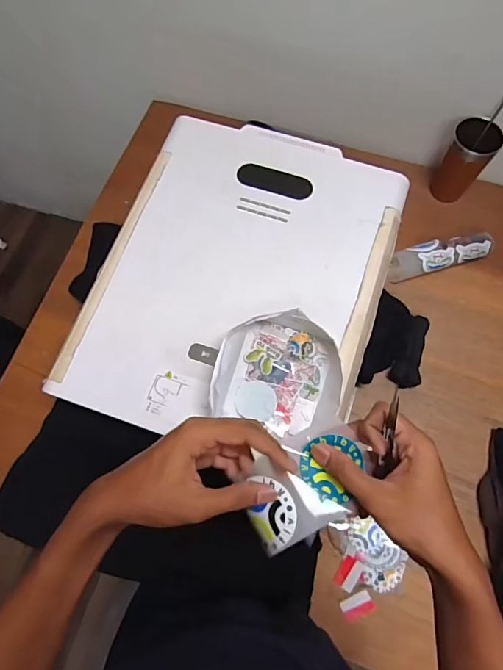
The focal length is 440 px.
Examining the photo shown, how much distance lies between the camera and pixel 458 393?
2.504ft

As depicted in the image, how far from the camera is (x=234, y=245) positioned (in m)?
0.670

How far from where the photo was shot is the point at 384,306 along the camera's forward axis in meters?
0.756

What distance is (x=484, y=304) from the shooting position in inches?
31.66

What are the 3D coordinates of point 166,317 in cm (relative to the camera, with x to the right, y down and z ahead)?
(-12.3, -2.5, 63.2)

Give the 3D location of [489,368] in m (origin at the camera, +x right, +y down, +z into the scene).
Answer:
(0.418, 0.059, 0.767)

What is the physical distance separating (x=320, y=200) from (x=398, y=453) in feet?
1.472

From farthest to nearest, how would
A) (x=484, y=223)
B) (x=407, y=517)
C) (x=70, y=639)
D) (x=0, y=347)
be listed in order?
(x=70, y=639)
(x=0, y=347)
(x=484, y=223)
(x=407, y=517)

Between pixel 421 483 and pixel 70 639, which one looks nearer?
pixel 421 483

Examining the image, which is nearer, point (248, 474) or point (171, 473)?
point (171, 473)

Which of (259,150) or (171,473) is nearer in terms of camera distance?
(171,473)

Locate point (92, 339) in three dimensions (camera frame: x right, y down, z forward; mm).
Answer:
(-227, 7, 621)

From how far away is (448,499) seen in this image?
34.3 centimetres

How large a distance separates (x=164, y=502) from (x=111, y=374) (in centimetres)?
30.3

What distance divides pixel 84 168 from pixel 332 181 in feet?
5.123

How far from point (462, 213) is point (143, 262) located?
63.7 cm

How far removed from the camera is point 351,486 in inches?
13.92

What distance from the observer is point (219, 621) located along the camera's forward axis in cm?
52.6

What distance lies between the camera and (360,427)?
0.371 metres

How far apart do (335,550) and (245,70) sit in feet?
3.620

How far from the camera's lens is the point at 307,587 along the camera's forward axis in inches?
25.80

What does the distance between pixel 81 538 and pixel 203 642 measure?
9.20 inches

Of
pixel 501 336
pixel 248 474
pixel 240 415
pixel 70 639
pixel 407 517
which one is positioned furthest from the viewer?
pixel 70 639
